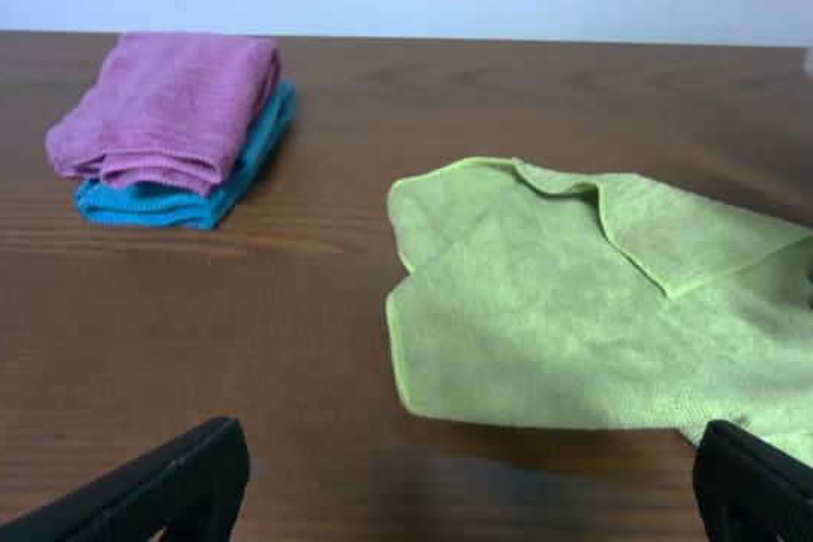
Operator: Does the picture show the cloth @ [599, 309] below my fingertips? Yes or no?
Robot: No
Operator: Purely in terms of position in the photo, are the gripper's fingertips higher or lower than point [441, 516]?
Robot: Higher
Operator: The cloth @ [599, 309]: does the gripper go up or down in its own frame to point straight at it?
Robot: Down
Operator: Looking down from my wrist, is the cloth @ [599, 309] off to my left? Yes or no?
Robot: No
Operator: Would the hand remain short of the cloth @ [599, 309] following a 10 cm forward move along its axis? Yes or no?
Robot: Yes
